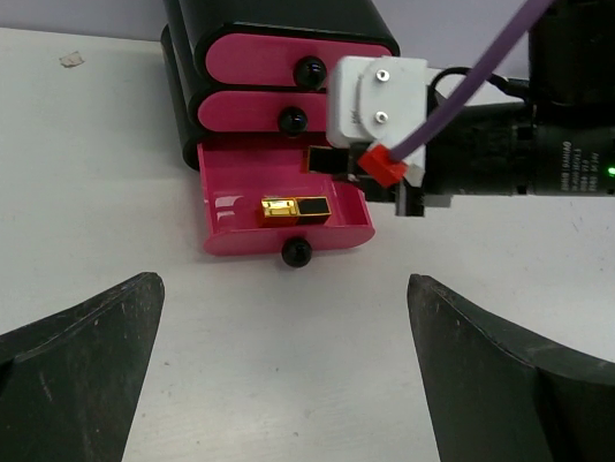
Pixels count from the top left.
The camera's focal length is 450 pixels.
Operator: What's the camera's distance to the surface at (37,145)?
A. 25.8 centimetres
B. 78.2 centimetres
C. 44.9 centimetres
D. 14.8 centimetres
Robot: C.
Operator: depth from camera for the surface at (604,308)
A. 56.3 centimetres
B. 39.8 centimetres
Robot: A.
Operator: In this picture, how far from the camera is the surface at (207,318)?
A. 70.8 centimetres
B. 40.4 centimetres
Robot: B.
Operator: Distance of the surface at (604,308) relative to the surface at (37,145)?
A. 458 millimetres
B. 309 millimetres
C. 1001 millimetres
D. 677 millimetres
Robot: D.
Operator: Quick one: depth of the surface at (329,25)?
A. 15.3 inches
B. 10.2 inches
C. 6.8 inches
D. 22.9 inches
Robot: A.
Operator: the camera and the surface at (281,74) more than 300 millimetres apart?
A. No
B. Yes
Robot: B.
